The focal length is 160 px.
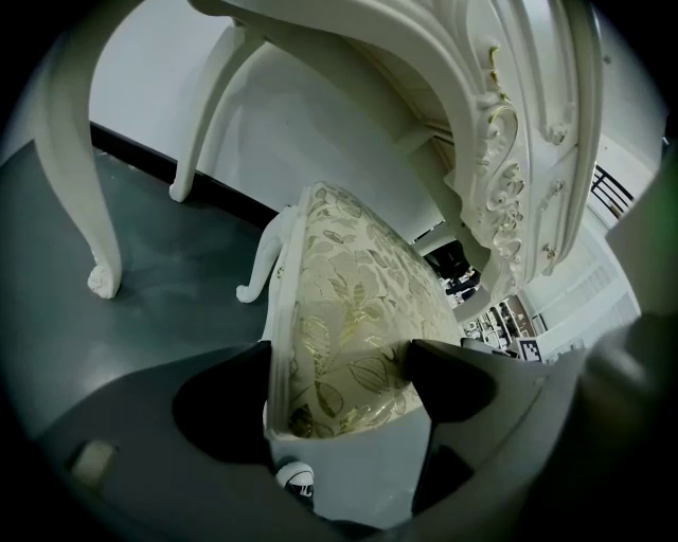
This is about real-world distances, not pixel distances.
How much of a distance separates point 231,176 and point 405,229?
0.719 m

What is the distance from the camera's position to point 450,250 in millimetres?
938

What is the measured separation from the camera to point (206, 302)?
1.176ft

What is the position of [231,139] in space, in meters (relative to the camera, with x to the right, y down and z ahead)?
(-0.319, -0.373, 0.327)

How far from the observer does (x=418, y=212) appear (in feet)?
2.041

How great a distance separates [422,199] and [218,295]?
30.98 inches

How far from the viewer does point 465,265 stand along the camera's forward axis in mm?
912

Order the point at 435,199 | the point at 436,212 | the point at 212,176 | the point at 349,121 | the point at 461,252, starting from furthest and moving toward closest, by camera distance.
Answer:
the point at 461,252, the point at 436,212, the point at 435,199, the point at 212,176, the point at 349,121

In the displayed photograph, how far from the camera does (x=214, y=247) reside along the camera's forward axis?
0.438m

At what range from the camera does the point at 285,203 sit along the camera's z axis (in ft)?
1.754

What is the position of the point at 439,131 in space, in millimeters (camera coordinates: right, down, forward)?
(205, -290, 244)

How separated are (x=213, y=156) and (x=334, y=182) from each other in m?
0.401

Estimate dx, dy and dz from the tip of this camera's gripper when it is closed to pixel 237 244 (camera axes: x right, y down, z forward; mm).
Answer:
(-378, -139, 393)

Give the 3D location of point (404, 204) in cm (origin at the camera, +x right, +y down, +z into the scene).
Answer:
(24.6, -25.3, 58.8)

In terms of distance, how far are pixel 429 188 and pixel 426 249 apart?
29.7cm

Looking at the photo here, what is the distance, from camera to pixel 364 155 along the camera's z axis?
0.428 m

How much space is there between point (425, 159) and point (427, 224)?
1.228 feet

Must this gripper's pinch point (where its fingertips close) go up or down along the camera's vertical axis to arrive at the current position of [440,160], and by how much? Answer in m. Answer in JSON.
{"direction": "up", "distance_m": 0.358}

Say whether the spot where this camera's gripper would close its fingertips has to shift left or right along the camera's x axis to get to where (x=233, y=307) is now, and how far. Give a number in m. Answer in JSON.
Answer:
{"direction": "left", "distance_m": 0.328}

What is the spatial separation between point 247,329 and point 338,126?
63.6cm

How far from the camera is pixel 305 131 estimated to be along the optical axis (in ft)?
1.172

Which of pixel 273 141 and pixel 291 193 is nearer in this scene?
pixel 273 141

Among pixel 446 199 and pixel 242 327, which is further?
pixel 446 199

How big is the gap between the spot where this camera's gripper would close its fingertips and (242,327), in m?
0.434

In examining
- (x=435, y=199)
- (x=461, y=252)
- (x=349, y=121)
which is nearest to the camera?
(x=349, y=121)

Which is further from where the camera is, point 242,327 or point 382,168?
point 382,168

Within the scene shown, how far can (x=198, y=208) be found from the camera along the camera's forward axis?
43.3cm
